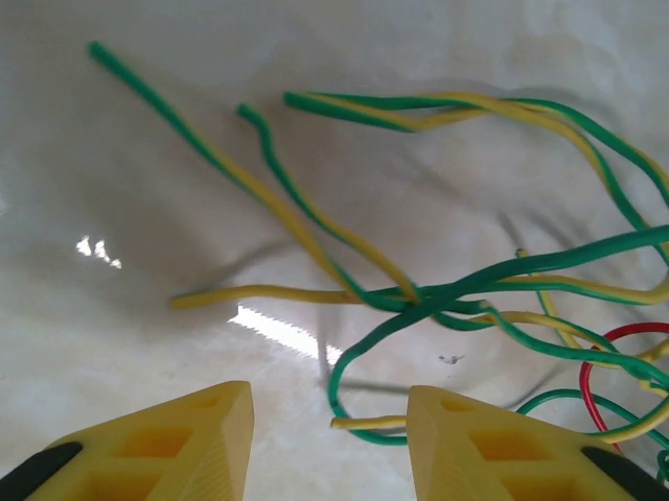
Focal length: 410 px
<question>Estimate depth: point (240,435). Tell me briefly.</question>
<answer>Seen from the camera, point (240,435) lies at a depth of 3.3in.</answer>
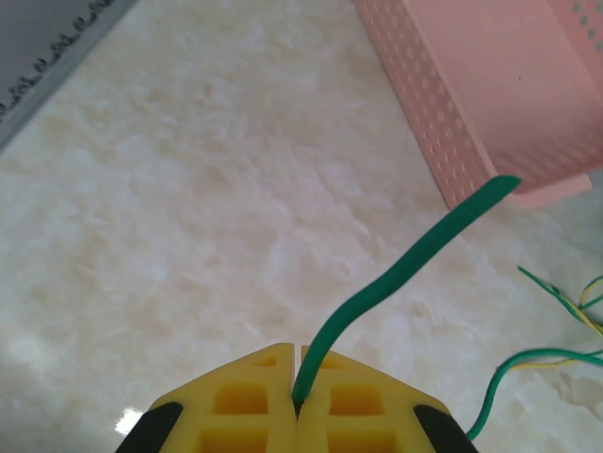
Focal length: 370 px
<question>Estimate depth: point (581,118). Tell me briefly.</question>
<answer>Seen from the camera, point (581,118) lies at a depth of 13.7in.</answer>
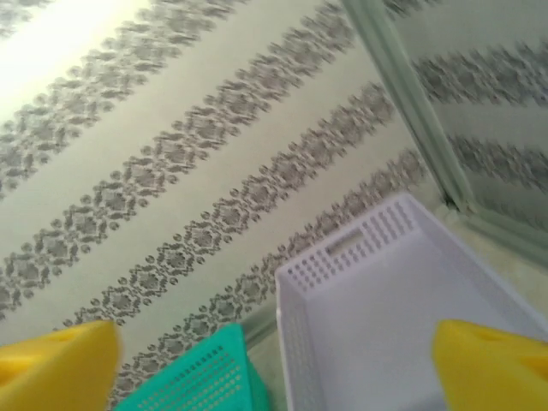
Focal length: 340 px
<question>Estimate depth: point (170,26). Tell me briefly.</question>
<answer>Seen from the camera, point (170,26) lies at a depth of 17.6in.</answer>
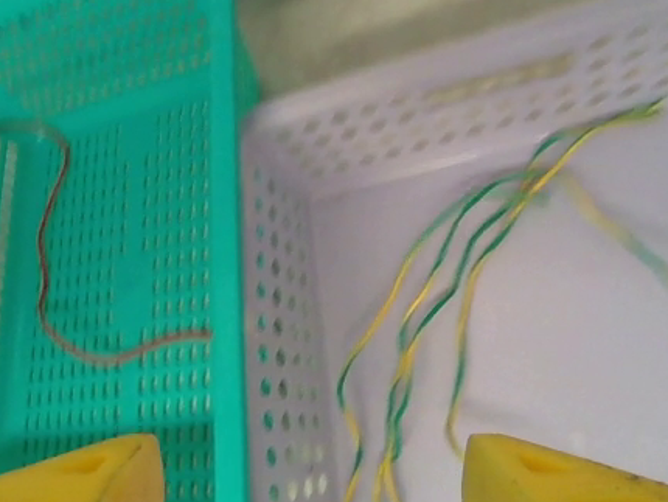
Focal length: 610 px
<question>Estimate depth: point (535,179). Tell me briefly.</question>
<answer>Seen from the camera, point (535,179) lies at a depth of 12.6in.</answer>
